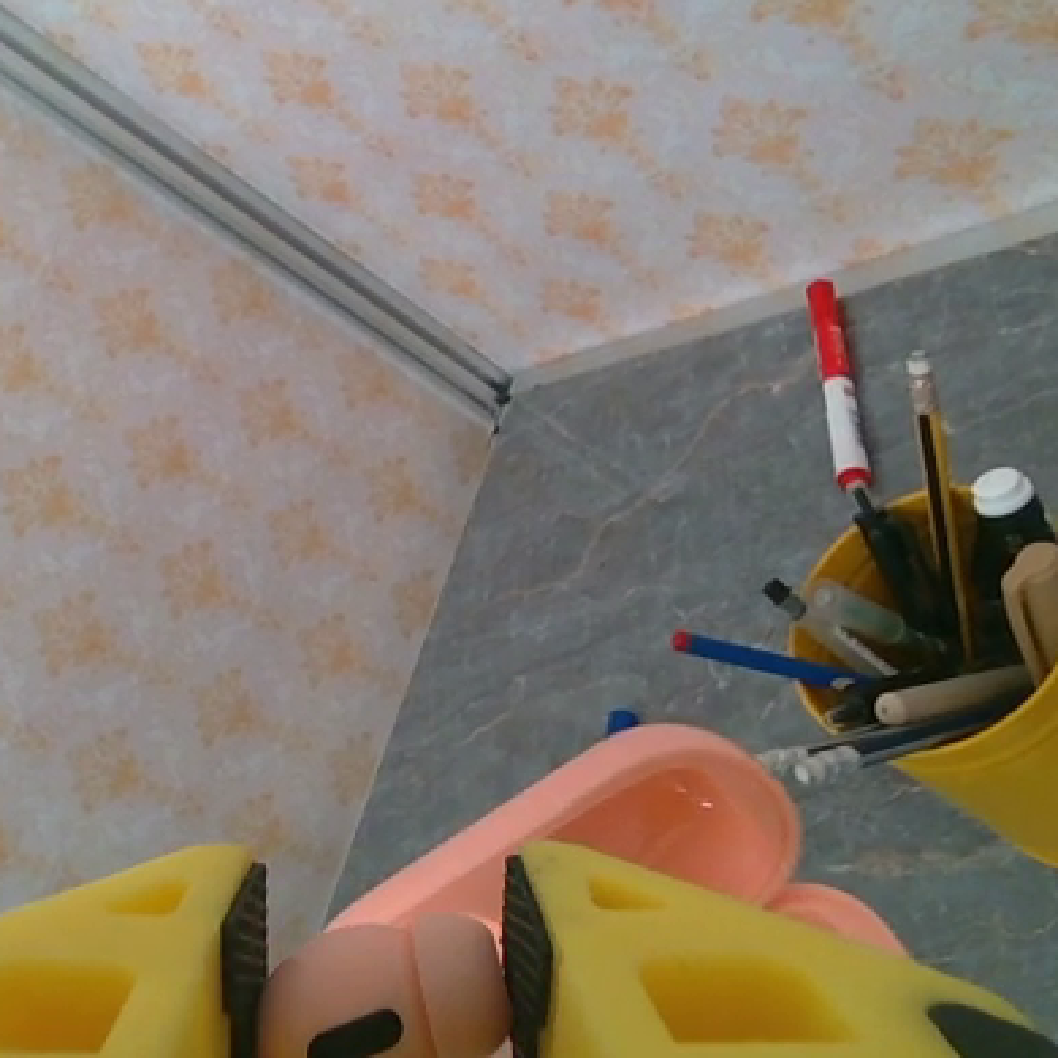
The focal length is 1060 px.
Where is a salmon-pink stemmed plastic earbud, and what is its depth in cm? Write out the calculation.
Position in the image: (375, 1013)
Opposite edges: (261, 1032), (505, 1032)
Size in pixels = 505 - 261 = 244 px
Actual size ≈ 2.0 cm
Distance from the camera = focal length * actual size / size in pixels = 1060 * 2.0 / 244 = 8.7 cm
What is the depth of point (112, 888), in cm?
7.9
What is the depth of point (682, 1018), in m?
0.071
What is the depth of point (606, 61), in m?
0.567
